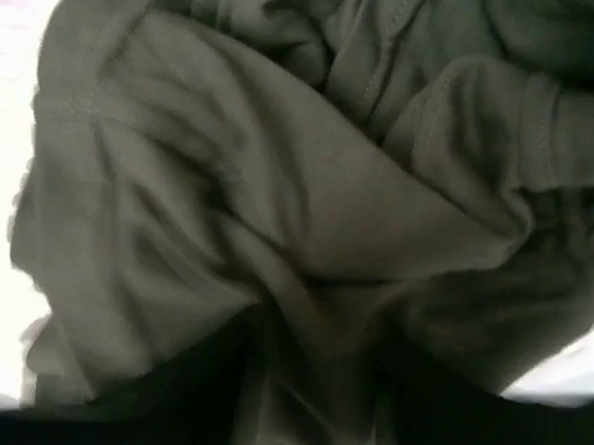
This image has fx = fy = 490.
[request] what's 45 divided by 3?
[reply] 15
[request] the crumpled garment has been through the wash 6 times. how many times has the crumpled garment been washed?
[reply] 6 times
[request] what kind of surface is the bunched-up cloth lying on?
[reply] a white or very pale surface
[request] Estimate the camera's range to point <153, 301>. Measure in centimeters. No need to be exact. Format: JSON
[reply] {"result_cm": 14}
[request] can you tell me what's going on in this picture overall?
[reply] a dark olive-grey piece of clothing lies crumpled on a pale surface, filling most of the view. it has lots of folds and a few stitched seams, and the picture is a bit blurry. dark, out-of-focus shapes along the bottom edge are probably the gripper.
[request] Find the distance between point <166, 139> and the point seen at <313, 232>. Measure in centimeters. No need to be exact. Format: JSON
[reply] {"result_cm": 5}
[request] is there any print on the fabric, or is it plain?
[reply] it looks plain, with no print that i can see.
